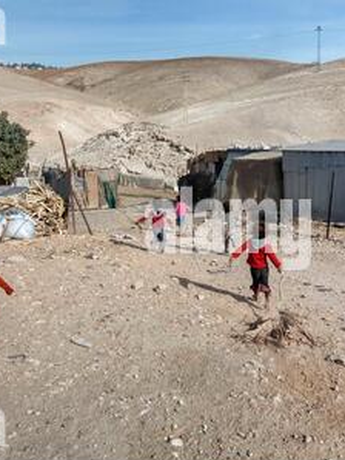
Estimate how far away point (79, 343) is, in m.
6.29
